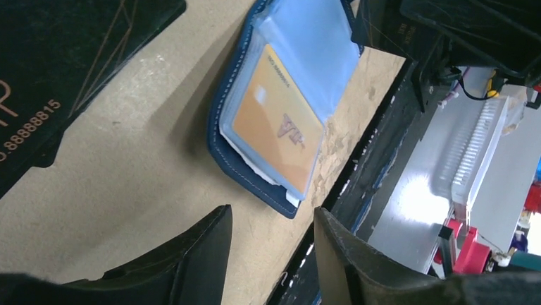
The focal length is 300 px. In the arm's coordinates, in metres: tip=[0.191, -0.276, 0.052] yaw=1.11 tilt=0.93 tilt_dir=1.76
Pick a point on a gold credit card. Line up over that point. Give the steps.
Gold credit card: at (277, 124)
Spot straight below the gripper: (215, 184)
Gap right in the picture ~ 0.030 m
Gap up in the picture ~ 0.035 m
Picture right, in the arm's axes = (cos(yaw), sin(yaw)) = (cos(1.11), sin(1.11)) = (0.445, 0.896)
Picture up, in the arm's axes = (-sin(yaw), cos(yaw)) = (-0.896, 0.445)
Move = gap right * picture right + gap up * picture up = 0.030 * (0.445, 0.896) + 0.035 * (-0.896, 0.445) = (-0.018, 0.042) m
New position = tip + move = (0.191, -0.276) + (-0.018, 0.042) = (0.173, -0.234) m
Length of the move = sqrt((-0.018)**2 + 0.042**2) = 0.046 m
Lined up to begin with (within 0.02 m)? 0.046 >= 0.02, so no
